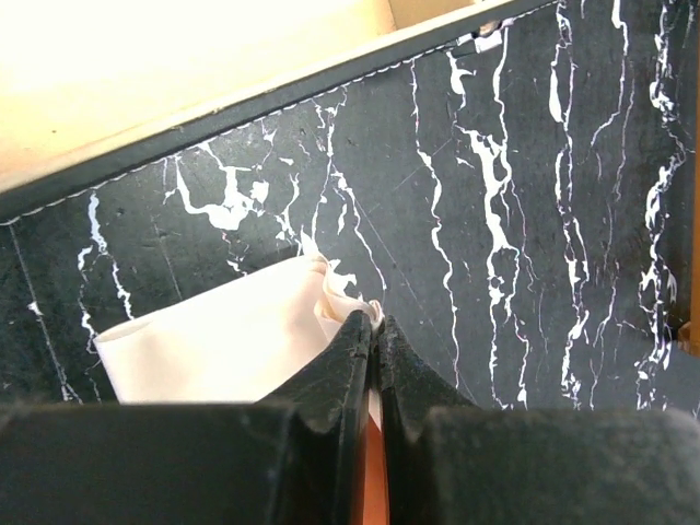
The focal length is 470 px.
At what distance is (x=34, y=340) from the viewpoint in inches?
5.87

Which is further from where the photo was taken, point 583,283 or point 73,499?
point 583,283

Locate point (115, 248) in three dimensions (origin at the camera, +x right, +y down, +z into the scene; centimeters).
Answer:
(-7.5, -0.4, 15.6)

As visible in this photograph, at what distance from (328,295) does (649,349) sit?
0.933 feet

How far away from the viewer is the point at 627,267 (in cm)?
30.5

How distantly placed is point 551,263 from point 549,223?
0.076ft

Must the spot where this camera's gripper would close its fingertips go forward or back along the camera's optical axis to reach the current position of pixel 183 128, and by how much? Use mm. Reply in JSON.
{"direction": "back", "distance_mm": 35}

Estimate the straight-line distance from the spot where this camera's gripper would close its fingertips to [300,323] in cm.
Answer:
4.1

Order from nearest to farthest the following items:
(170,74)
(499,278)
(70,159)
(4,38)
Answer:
(70,159) → (4,38) → (170,74) → (499,278)

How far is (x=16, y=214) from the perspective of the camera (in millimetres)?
103

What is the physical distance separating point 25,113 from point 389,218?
0.130 meters

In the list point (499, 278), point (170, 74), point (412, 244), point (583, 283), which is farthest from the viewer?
point (583, 283)

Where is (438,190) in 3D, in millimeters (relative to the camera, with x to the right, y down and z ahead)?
(41, -33, 217)

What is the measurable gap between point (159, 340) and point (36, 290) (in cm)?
3.8

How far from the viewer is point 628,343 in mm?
321

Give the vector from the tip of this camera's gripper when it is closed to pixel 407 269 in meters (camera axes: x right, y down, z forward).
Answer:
(0.019, -0.016, 0.066)

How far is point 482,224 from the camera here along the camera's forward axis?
234mm

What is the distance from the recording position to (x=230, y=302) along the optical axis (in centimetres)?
17.3

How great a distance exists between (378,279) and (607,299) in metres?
0.182

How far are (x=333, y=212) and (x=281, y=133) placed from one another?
0.036 metres

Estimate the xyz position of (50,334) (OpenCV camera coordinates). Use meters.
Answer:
(-0.092, 0.022, 0.151)

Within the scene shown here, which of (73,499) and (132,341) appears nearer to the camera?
(73,499)

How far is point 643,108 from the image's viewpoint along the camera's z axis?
0.288 m

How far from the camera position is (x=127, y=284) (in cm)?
15.9

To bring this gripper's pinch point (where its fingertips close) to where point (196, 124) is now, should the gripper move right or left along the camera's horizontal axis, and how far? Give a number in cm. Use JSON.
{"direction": "left", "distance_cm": 4.4}

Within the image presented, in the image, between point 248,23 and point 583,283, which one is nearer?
point 248,23

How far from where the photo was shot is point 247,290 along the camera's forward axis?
17.6cm
